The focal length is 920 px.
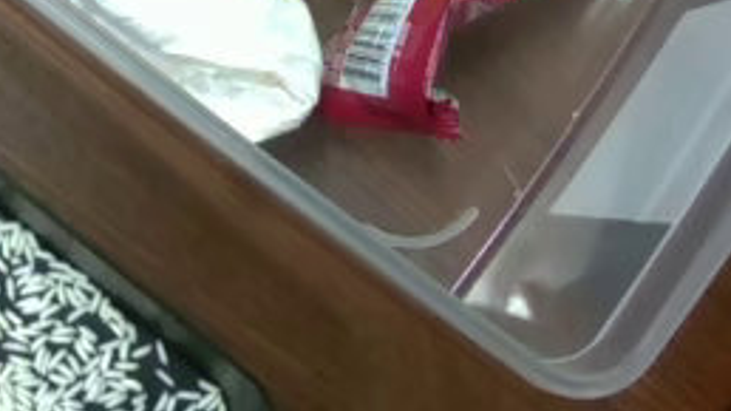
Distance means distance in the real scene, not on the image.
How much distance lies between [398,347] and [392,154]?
0.059 m

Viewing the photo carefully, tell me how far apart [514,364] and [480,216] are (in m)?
0.108

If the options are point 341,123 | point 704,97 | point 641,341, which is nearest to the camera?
point 641,341

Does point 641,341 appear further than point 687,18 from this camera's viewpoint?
No

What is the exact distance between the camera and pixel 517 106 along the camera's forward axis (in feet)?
0.975

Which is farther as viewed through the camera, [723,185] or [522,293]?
[522,293]

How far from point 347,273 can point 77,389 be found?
8.3 cm

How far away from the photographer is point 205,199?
274mm

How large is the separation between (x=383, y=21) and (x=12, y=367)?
0.138m

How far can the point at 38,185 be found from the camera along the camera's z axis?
0.263m

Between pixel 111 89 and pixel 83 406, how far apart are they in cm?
9.0

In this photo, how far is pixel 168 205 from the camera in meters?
0.271

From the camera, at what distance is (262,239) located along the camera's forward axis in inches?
10.92

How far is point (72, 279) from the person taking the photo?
260 millimetres

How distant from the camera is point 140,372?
0.263 m

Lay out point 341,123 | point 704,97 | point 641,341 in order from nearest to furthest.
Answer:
1. point 641,341
2. point 704,97
3. point 341,123

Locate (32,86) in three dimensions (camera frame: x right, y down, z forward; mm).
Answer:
(-95, -34, 264)

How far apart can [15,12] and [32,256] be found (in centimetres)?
7.0

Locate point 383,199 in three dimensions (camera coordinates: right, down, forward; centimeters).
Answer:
(0.6, -0.2, 28.6)

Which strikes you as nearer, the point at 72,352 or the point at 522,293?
the point at 72,352

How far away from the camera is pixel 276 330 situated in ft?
0.910

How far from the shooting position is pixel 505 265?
29.3 centimetres

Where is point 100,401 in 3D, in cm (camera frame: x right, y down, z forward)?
(-7.3, 5.4, 26.1)
